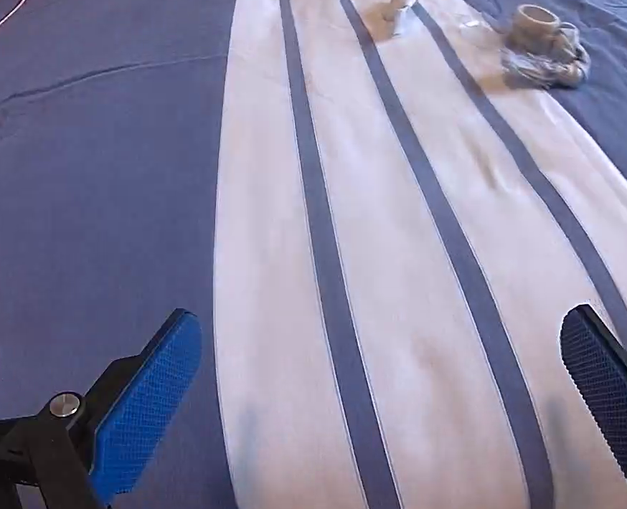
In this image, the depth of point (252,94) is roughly 25.8 centimeters.
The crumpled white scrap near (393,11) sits 29.3 centimeters from the camera.
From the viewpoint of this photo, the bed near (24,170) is 24.3 centimeters away.
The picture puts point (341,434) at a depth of 14.0 centimeters.
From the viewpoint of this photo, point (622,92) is 22.2 centimeters away.
